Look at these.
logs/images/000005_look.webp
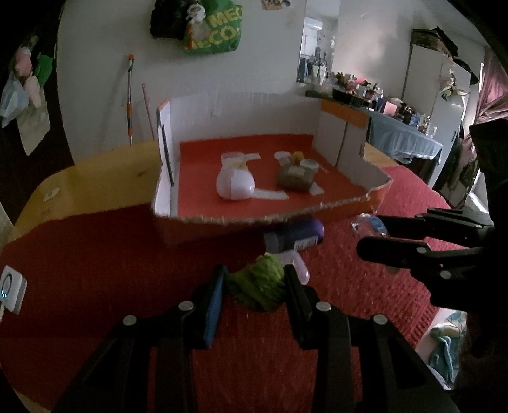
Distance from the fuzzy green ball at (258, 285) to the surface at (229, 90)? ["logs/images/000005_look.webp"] 134.3 centimetres
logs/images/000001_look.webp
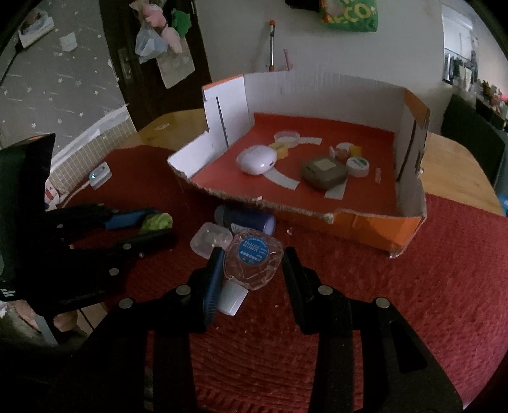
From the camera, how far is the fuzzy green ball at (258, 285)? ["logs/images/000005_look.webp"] 9.9 centimetres
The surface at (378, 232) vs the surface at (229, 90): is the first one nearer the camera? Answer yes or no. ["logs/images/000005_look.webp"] yes
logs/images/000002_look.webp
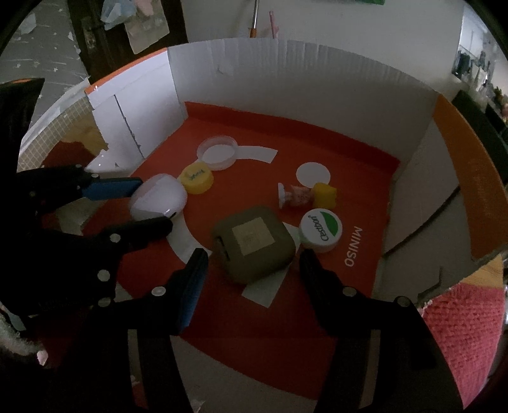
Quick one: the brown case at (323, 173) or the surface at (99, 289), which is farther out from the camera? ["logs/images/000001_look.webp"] the brown case at (323, 173)
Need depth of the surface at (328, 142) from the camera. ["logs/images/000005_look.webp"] 32.3 centimetres
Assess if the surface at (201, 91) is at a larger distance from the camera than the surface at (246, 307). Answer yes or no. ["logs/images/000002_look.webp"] yes
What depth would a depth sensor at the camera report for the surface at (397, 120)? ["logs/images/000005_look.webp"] 103.3 centimetres
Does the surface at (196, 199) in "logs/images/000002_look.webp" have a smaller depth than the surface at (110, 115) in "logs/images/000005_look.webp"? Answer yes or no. yes
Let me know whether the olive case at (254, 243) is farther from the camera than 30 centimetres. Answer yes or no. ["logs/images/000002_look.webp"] no
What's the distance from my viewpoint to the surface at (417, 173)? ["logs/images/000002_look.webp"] 11.2 centimetres
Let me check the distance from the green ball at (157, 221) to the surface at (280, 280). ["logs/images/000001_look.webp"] 11.5 centimetres
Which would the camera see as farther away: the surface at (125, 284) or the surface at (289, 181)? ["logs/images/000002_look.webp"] the surface at (289, 181)
